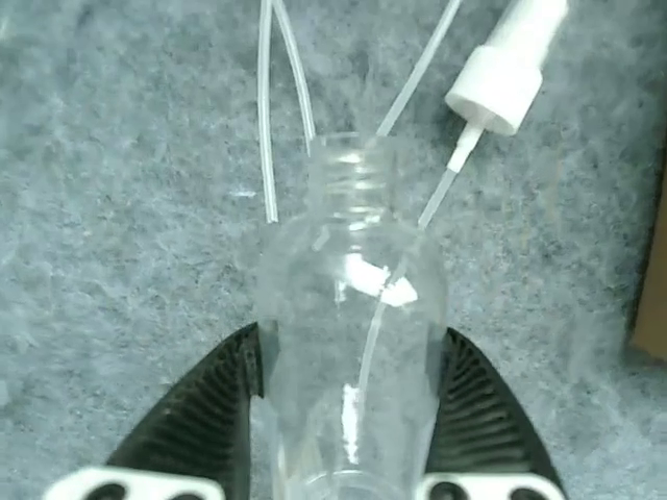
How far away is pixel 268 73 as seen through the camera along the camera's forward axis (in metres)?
0.144

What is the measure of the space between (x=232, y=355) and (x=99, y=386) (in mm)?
83

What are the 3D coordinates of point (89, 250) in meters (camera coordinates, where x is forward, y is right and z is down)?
(0.152, -0.082, 0.000)

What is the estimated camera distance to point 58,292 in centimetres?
15.4

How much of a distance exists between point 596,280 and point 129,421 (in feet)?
0.558

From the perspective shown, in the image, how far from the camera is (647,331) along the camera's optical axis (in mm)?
160

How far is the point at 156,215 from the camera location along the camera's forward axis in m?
0.151

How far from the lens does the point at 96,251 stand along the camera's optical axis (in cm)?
15.2

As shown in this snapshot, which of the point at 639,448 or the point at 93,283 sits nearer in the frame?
the point at 93,283

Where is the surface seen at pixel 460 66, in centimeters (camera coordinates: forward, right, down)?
(14.7, 3.6, -5.8)

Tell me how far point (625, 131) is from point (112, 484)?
169mm

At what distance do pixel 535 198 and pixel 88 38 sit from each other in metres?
0.147

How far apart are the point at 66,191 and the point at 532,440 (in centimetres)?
14.6

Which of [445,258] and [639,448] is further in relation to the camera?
[639,448]

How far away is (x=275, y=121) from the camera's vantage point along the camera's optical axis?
14.7 centimetres

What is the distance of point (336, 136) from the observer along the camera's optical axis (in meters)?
0.149

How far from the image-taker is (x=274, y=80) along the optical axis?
145 mm

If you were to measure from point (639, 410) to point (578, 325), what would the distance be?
44mm

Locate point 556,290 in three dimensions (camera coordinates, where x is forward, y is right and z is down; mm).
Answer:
(164, 73, 14)

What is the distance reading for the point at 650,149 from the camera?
156 mm
